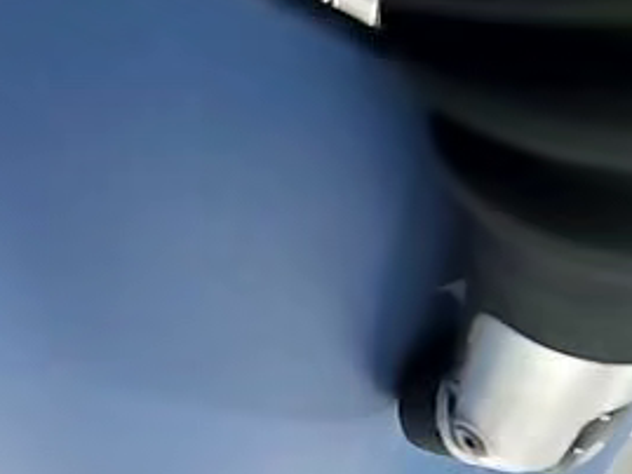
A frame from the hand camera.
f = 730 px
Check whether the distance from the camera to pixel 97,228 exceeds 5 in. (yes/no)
No.
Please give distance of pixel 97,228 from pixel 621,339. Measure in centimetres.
About 5.9 cm.
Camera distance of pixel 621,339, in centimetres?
About 8.7 cm.
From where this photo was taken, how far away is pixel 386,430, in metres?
About 0.122 m.
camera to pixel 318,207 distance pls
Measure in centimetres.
About 8.4 cm.
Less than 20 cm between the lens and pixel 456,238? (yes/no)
Yes.
